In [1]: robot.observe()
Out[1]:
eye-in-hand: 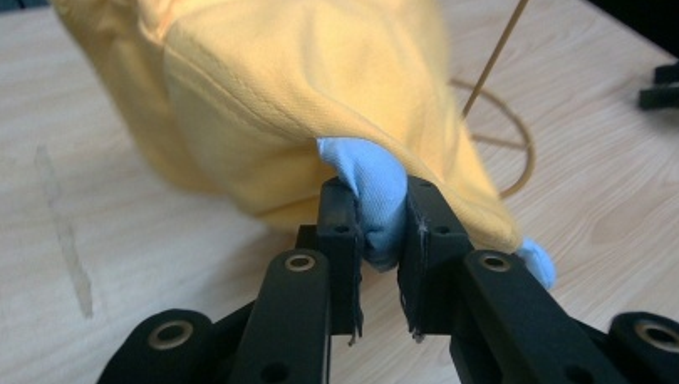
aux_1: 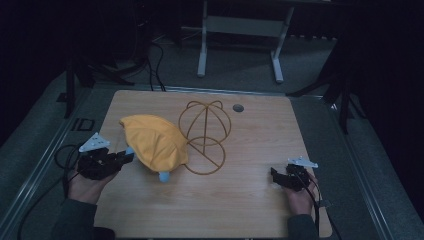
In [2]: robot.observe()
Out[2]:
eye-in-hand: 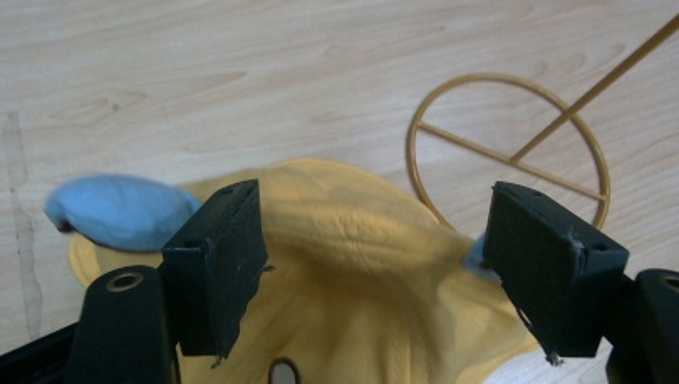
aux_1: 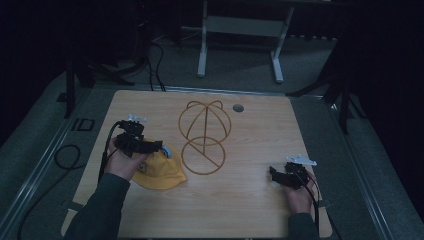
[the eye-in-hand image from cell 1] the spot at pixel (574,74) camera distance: 44.2cm
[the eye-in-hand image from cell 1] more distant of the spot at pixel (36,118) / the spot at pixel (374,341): the spot at pixel (36,118)
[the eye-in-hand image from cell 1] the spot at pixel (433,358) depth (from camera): 23.1cm
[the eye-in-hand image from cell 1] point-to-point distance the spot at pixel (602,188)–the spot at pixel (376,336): 26.4cm
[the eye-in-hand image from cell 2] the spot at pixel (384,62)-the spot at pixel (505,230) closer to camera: the spot at pixel (505,230)
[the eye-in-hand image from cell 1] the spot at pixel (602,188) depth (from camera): 33.8cm
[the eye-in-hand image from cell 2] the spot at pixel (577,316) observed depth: 7.1cm
